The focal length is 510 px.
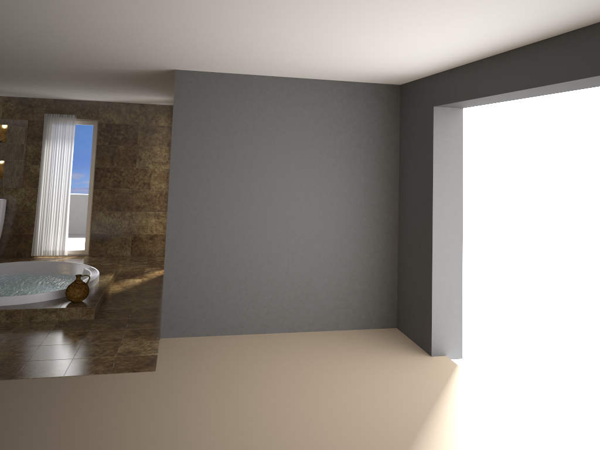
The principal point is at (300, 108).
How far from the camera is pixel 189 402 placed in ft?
11.4

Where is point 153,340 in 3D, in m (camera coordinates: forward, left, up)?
(4.59, 1.33, -2.10)

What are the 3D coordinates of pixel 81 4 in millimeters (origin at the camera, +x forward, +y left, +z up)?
(2812, 1215, 575)

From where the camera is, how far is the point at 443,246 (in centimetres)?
454

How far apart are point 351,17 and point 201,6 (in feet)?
2.76

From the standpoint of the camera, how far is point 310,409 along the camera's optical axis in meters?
3.43

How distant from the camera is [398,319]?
5121mm

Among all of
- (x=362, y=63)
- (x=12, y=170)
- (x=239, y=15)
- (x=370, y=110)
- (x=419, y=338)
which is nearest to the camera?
(x=239, y=15)

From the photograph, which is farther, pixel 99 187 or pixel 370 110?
pixel 99 187

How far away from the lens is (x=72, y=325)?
16.1ft

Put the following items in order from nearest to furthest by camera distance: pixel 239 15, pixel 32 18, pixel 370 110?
pixel 239 15
pixel 32 18
pixel 370 110

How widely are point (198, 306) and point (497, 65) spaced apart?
339cm

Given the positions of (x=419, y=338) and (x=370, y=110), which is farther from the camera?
(x=370, y=110)

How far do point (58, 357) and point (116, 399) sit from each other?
989 millimetres

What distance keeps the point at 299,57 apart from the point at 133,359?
282 cm

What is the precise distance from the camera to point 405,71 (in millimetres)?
4558

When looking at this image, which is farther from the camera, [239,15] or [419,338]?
[419,338]

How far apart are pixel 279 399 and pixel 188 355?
1081 mm

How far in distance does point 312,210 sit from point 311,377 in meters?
1.56

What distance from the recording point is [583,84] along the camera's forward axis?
122 inches

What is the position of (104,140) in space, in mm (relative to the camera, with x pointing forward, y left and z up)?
(8283, 3206, -530)

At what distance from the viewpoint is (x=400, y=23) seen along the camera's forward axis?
117 inches

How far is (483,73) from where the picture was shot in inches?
153
